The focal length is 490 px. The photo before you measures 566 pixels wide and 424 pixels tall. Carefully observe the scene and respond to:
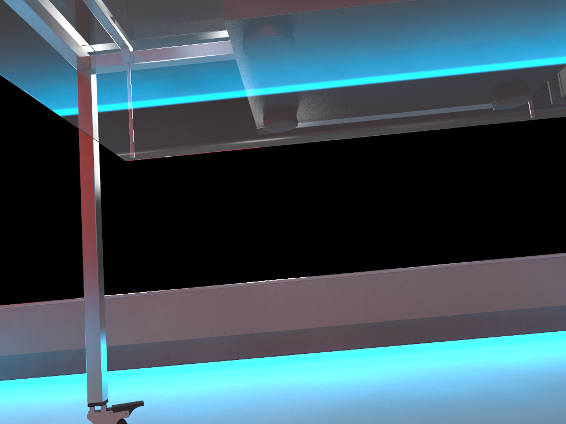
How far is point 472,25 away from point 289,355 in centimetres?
134

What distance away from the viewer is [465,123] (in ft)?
2.70

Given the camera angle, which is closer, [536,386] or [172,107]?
[172,107]

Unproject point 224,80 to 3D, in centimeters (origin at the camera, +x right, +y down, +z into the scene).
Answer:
(-7, -15, 57)

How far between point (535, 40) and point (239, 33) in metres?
0.33

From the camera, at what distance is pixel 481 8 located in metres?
0.46

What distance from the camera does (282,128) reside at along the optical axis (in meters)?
0.76

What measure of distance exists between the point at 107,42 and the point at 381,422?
0.69 m

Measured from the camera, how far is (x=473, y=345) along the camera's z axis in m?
1.49

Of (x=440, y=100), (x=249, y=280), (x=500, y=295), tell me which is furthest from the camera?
(x=249, y=280)

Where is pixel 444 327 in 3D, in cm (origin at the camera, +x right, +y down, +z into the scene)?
(54, 39, 165)

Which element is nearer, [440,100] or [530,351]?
[440,100]

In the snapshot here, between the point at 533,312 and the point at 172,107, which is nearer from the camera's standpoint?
the point at 172,107

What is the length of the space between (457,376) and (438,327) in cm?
59

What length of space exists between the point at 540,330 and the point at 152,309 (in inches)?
50.0

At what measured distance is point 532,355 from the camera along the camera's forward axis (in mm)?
1246

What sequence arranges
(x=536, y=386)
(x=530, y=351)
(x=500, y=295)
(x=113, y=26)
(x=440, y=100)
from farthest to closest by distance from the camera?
1. (x=500, y=295)
2. (x=530, y=351)
3. (x=536, y=386)
4. (x=440, y=100)
5. (x=113, y=26)

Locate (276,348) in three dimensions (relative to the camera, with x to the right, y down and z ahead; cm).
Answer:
(-2, 46, 167)

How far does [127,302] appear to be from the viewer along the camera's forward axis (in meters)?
1.51

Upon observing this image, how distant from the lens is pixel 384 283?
148cm

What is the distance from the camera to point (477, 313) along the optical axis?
5.42ft

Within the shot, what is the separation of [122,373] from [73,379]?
15 centimetres

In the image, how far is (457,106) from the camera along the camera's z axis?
734 millimetres
